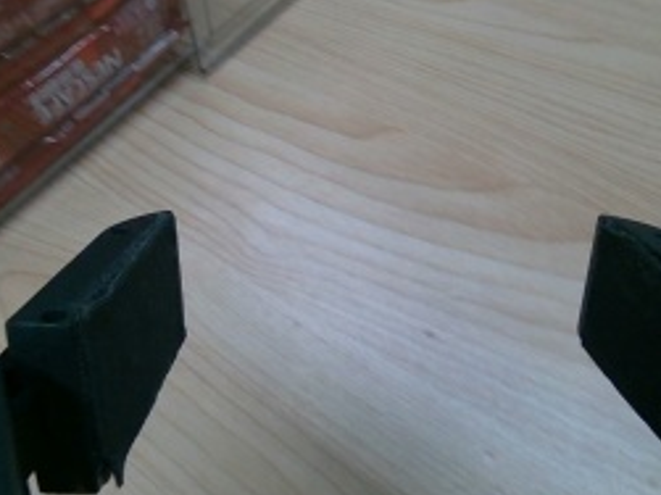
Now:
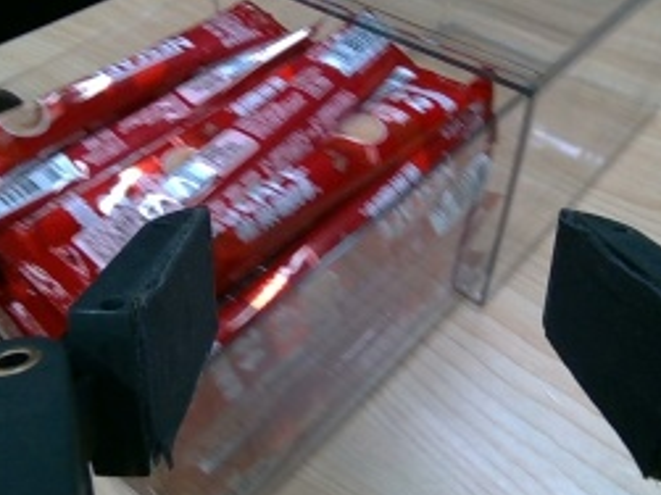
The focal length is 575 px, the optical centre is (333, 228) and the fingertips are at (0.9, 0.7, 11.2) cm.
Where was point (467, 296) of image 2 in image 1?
[187, 67]
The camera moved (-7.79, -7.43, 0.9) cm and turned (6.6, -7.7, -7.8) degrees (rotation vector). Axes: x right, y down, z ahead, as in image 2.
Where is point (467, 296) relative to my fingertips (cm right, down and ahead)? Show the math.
Same point in image 1: (187, 67)
Lens distortion: small
Corrected for the turn = (187, 67) rotated by (-6.6, 7.7, 7.8) degrees = (287, 127)
Disparity in x = 287 - 467 = -180 px
Pixels from centre = 287 - 333 = -46 px
Depth = (focal length · move right - pixels from centre · move ahead) / disparity = (575 · (-7.79) - (-46) · 0.9) / (-180) = (-4479.25 - (-41.4)) / (-180) = -4437.85 / (-180) = 24.7 cm
Right of the camera = (x - centre x) · depth / focal length = (467 - 333) · 24.7 / 575 = 5.8 cm
Down from the camera = (y - centre y) · depth / focal length = (296 - 228) · 24.7 / 575 = 2.9 cm
Offset = (right, down, depth) - fingertips = (5.8, 2.9, 24.7) - (0.9, 0.7, 11.2) = (4.9, 2.2, 13.5) cm
Between the fingers? no
